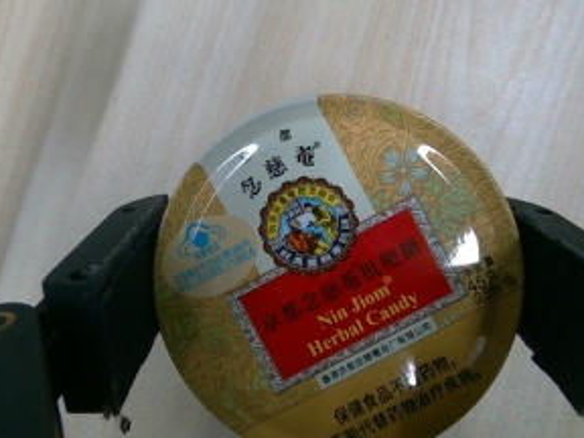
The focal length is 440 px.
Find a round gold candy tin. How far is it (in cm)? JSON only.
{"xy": [339, 264], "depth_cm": 7.8}
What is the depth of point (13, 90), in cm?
13.0
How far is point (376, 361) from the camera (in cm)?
7.8
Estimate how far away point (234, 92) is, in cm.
12.8
